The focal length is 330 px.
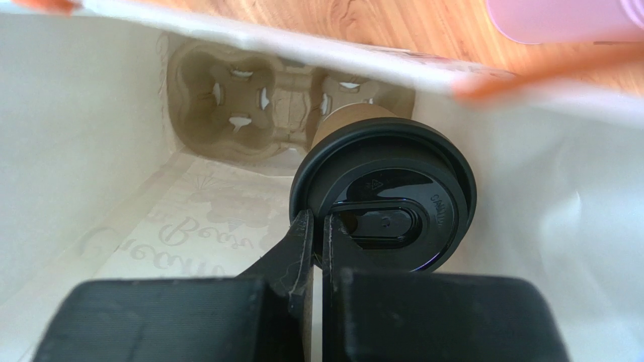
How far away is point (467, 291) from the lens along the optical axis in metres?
0.033

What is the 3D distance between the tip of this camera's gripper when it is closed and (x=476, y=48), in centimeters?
26.3

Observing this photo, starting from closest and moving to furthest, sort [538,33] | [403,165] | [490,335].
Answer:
[490,335]
[403,165]
[538,33]

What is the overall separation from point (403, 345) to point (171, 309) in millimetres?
23

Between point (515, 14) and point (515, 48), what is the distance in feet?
0.173

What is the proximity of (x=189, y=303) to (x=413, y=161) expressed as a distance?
4.26 inches

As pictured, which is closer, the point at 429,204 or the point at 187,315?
the point at 187,315

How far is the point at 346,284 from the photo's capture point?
0.121ft

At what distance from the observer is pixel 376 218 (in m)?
0.138

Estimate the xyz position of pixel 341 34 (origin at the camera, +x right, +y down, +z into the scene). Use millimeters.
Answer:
(22, -136, 303)

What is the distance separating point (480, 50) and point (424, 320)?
0.343 meters

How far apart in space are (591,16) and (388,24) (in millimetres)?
151

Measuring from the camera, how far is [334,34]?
303 millimetres

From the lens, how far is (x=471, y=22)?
11.82 inches

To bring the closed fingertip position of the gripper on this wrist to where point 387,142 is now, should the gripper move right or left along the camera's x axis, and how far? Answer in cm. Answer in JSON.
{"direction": "right", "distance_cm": 2.9}

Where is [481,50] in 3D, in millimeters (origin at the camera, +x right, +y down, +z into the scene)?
(157, -125, 309)

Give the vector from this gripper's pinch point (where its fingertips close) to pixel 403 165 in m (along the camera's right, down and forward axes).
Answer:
(0.034, -0.023, -0.022)

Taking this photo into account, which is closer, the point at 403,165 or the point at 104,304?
the point at 104,304

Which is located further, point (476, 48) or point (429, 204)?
point (476, 48)

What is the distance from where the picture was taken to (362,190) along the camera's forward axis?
0.135 m

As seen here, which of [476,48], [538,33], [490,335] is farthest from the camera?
[476,48]

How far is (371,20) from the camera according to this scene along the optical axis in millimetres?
299

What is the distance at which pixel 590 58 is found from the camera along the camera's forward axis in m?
0.313

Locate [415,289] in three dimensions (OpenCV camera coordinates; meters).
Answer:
(0.010, 0.011, 0.033)

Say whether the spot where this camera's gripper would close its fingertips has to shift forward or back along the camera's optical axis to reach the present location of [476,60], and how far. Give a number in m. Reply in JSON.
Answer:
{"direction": "forward", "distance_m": 0.163}

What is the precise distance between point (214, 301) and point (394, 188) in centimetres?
10.9

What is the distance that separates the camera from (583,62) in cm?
31.3
